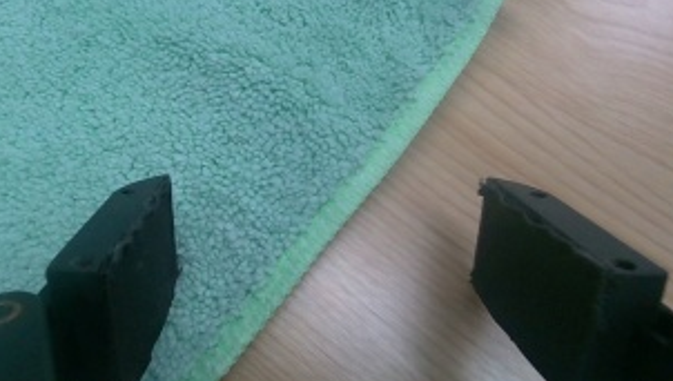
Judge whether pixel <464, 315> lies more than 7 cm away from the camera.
Yes

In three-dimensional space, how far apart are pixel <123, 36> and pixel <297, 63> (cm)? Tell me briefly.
Straight line: 4.3 cm.

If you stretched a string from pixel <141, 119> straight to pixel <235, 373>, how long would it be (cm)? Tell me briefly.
It comes to 5.7 cm.

